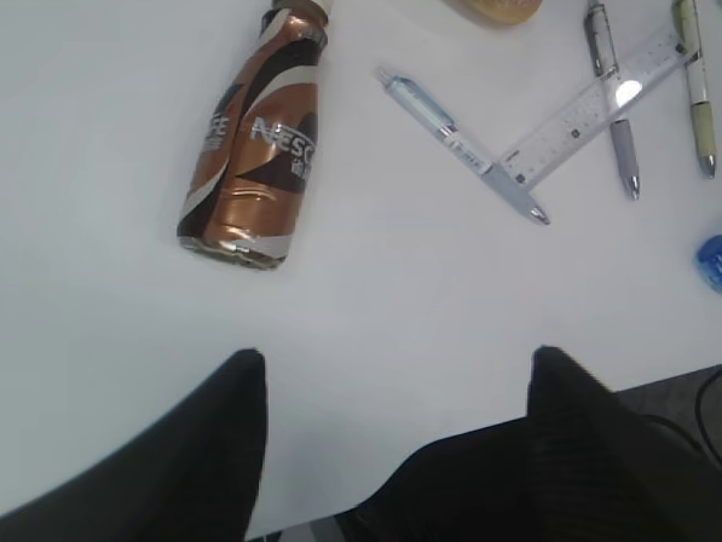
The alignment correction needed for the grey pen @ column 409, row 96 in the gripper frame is 1.0 centimeters right and 2.0 centimeters up.
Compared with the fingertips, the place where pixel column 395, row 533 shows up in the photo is lower.
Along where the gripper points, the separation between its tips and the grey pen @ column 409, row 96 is 27.8 centimeters.
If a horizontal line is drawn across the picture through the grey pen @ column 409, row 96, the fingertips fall below it.
